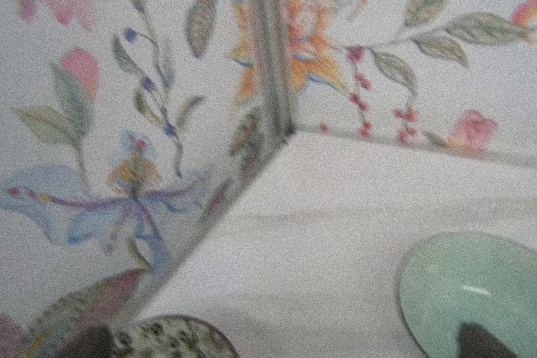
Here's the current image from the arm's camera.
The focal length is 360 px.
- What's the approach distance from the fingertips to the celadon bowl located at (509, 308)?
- 11.4 centimetres
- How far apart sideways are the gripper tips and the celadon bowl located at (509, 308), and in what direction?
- Right 16.0 centimetres
